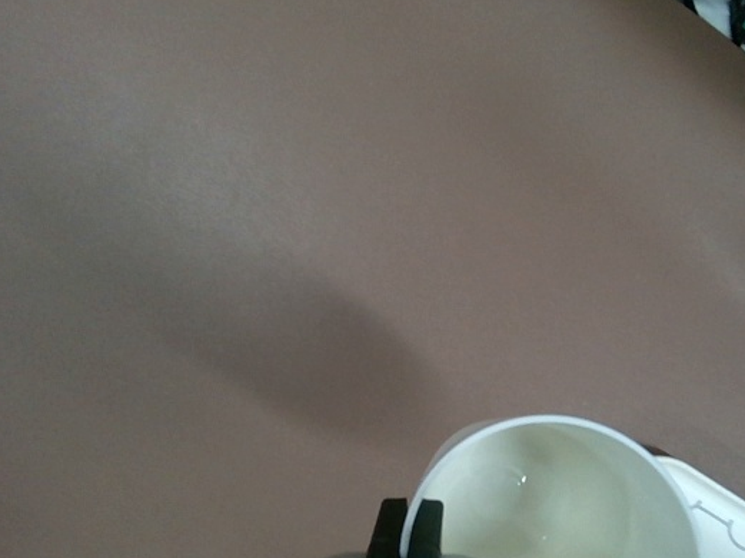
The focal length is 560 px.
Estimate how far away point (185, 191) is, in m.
0.310
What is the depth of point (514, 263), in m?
0.321
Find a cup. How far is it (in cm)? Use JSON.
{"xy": [556, 497], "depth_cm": 19.5}
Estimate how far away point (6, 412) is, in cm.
30.5
